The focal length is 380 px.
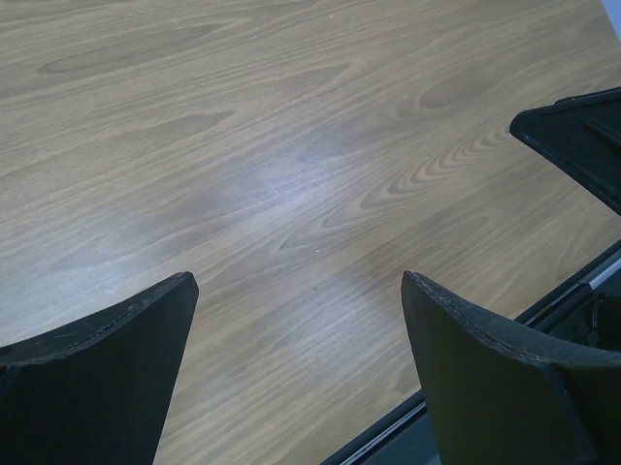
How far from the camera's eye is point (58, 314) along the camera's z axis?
28.1 cm

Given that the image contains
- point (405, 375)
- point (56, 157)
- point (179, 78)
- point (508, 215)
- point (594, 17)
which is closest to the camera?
point (56, 157)

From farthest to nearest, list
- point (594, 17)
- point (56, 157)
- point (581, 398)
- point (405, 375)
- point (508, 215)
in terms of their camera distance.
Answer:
point (594, 17)
point (508, 215)
point (405, 375)
point (56, 157)
point (581, 398)

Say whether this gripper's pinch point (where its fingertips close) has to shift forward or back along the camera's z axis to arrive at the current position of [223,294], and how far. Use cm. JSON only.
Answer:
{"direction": "forward", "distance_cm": 17.1}

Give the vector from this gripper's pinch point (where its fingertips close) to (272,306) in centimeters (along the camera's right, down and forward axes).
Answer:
(-3.0, 4.4, 18.3)

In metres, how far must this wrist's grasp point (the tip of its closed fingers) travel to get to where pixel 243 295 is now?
0.187

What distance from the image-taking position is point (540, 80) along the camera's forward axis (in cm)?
47.5

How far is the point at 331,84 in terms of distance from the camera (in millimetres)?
378

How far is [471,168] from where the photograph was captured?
42.2cm

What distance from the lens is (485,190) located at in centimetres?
42.5

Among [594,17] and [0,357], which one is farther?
[594,17]

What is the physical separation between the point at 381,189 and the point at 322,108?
9.9 centimetres

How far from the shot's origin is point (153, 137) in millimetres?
317

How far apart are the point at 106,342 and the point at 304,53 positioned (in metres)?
0.356

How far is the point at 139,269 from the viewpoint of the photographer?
0.302 metres

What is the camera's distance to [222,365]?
0.314 m

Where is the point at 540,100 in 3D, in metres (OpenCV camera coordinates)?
(0.286, -0.173, 0.471)

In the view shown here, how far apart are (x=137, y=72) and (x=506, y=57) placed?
0.421 metres

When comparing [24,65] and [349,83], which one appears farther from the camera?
[349,83]

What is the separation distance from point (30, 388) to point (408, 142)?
0.389 m

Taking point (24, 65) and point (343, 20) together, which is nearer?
point (24, 65)

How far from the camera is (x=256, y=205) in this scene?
339 millimetres

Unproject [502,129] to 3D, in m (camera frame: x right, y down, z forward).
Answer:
(0.223, -0.128, 0.444)

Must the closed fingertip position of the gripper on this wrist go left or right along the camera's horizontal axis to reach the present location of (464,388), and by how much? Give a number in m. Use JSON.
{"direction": "right", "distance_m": 0.042}

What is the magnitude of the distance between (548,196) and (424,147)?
0.179 metres

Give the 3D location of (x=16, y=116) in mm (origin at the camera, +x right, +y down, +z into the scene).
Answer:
(-227, -93, 287)

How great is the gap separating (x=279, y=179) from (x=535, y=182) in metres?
0.313
